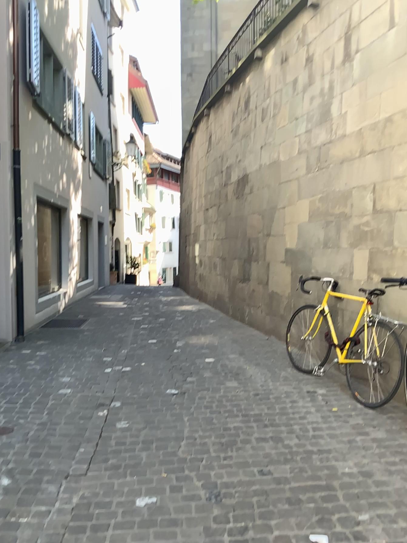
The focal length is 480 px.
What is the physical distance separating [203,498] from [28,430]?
1510 millimetres

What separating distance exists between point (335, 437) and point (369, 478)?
55 centimetres

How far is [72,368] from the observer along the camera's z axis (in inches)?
196

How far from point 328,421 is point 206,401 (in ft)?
3.37

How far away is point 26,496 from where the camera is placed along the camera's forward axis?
2538 mm

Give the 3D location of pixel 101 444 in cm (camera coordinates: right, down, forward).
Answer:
(-67, 114, 321)

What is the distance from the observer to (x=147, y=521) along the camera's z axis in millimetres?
2321

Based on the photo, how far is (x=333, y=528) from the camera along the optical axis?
87.6 inches

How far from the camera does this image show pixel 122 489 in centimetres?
262

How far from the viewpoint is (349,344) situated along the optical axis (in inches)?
166

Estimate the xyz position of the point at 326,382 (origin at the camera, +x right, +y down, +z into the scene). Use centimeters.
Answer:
(111, 100, 438)

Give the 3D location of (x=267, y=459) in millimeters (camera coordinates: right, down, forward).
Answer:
(385, 1132, 2917)

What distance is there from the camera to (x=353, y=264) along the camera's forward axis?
14.9 ft

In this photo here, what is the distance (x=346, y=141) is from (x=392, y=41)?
96cm

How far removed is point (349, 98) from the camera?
475 cm

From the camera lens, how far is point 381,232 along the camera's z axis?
4104 mm

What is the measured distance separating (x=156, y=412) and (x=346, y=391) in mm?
1627

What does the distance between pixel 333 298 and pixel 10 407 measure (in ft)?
9.86
